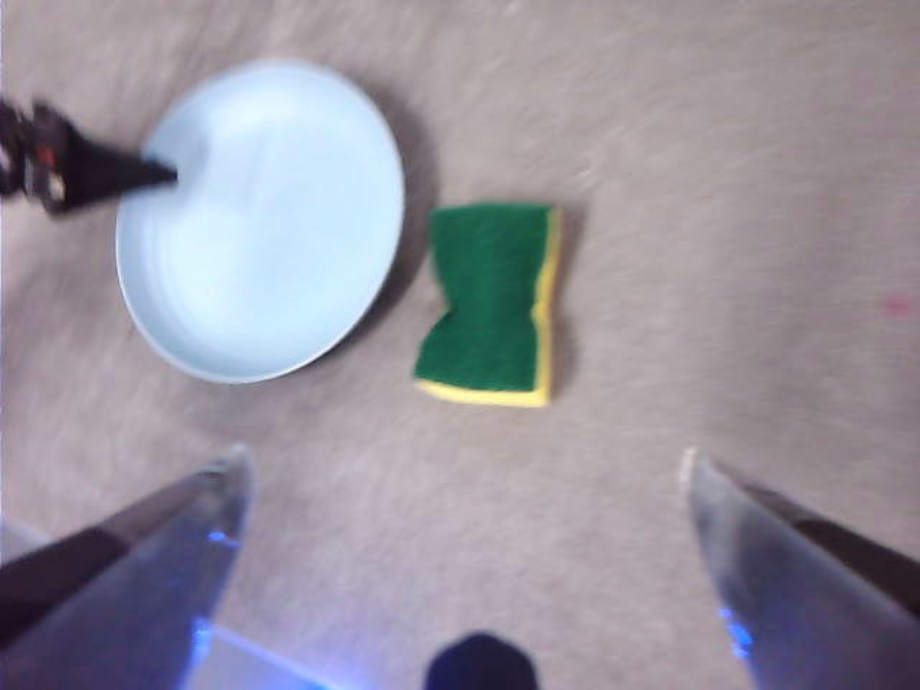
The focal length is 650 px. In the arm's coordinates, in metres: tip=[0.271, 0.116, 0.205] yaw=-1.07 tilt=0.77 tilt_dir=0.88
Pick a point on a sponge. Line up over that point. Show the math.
Sponge: pixel (486, 352)
Where the gripper would land: (606, 527)
Gap right in the image ≈ -0.049 m
Gap up in the image ≈ 0.081 m
Image right, in the arm's axes = (cos(yaw), sin(yaw)) = (cos(-1.07), sin(-1.07)) = (0.480, -0.877)
Image up, in the arm's axes = (-sin(yaw), cos(yaw)) = (0.877, 0.480)
Move = gap right × image right + gap up × image up = -0.049 × (0.480, -0.877) + 0.081 × (0.877, 0.480) = (0.048, 0.082) m
Target = tip + move = (0.271, 0.116) + (0.048, 0.082) = (0.319, 0.198) m
Length of the move = √(0.048² + 0.082²) = 0.095 m
Lined up already (within 0.02 m)? 0.095 ≥ 0.02, so no
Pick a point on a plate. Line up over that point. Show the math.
Plate: pixel (253, 262)
Where the gripper would land: (606, 527)
Gap right in the image ≈ -0.214 m
Gap up in the image ≈ 0.167 m
Image right, in the arm's axes = (cos(yaw), sin(yaw)) = (cos(-1.07), sin(-1.07)) = (0.480, -0.877)
Image up, in the arm's axes = (-sin(yaw), cos(yaw)) = (0.877, 0.480)
Move = gap right × image right + gap up × image up = -0.214 × (0.480, -0.877) + 0.167 × (0.877, 0.480) = (0.044, 0.268) m
Target = tip + move = (0.271, 0.116) + (0.044, 0.268) = (0.315, 0.384) m
Length of the move = √(0.044² + 0.268²) = 0.272 m
Lined up already (within 0.02 m)? 0.272 ≥ 0.02, so no
